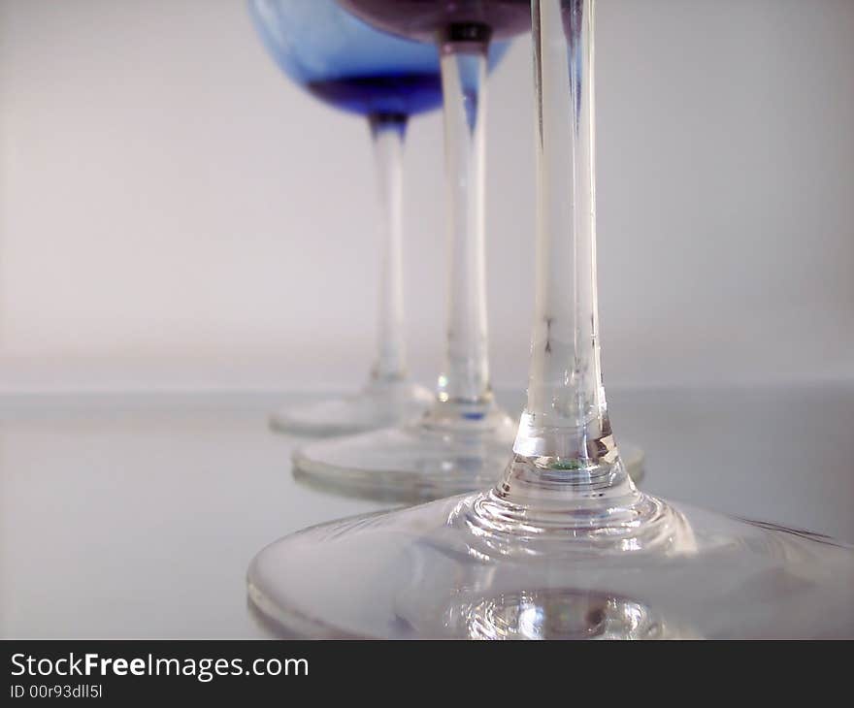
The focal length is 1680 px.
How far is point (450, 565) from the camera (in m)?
0.238
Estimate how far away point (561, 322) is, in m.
0.250
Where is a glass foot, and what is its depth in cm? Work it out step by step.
Pixel: (418, 463)
Edge pixels: (296, 468), (642, 451)
Span in the image = sqrt((642 - 296)**2 + (468 - 451)**2) = 346 px
True span ~ 6.8 cm
Depth = focal length * true span / span in the image = 1680 * 6.8 / 346 = 33.0 cm
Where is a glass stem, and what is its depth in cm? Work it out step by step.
Pixel: (465, 220)
Edge pixels: (465, 25), (465, 415)
Span in the image = 415 - 25 = 390 px
True span ~ 8.0 cm
Depth = focal length * true span / span in the image = 1680 * 8.0 / 390 = 34.5 cm
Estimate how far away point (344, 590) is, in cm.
23.5
